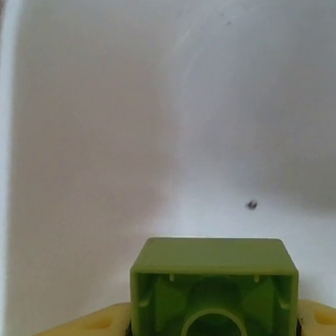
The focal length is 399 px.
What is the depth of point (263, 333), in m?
0.087
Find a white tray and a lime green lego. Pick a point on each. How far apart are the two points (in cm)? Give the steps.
White tray: pixel (286, 77), depth ≈ 13.0 cm
Lime green lego: pixel (215, 281), depth ≈ 8.7 cm
Difference in the image plane ≈ 6.0 cm
Depth difference = 13.0 − 8.7 = 4.3 cm
Total distance = √(difference in the image plane² + depth difference²) = √(6.0² + 4.3²) = 7.4 cm
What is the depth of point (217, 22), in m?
0.133
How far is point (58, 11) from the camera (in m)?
0.100
